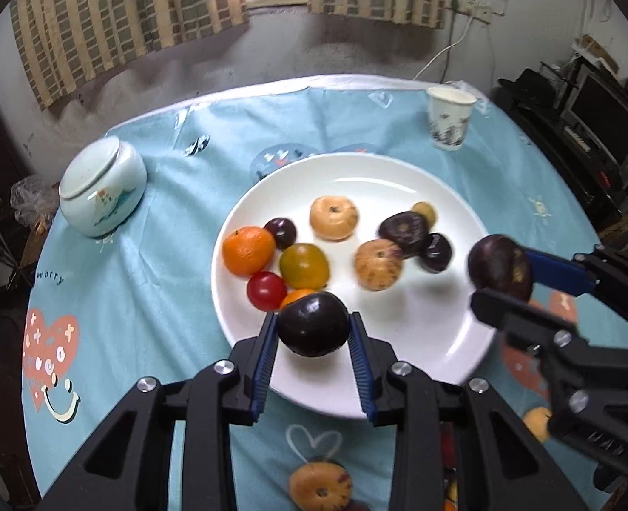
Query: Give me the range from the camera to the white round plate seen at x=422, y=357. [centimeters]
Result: 18.9 centimeters
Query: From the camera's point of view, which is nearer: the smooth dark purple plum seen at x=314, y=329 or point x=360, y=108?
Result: the smooth dark purple plum seen at x=314, y=329
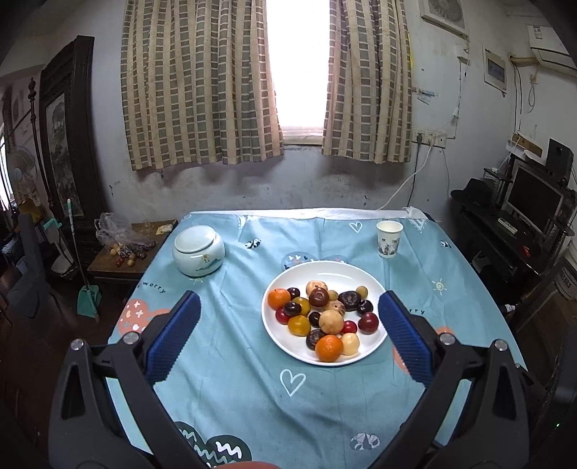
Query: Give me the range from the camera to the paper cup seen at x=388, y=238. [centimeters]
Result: 52.0 centimeters
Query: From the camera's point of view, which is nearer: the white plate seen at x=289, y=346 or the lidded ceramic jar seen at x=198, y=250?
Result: the white plate
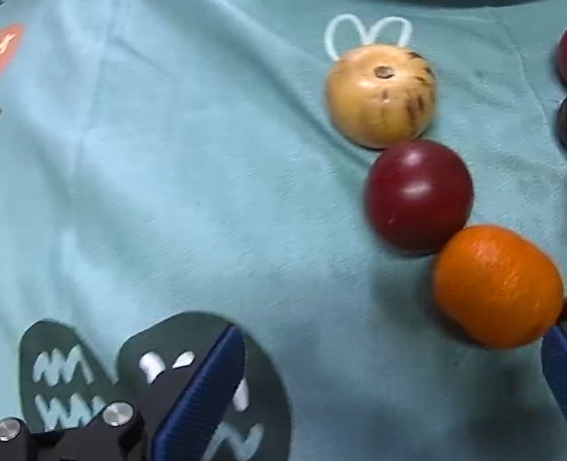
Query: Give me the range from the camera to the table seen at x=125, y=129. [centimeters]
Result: 20.8 centimeters
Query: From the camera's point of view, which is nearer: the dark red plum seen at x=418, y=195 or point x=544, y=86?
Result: the dark red plum seen at x=418, y=195
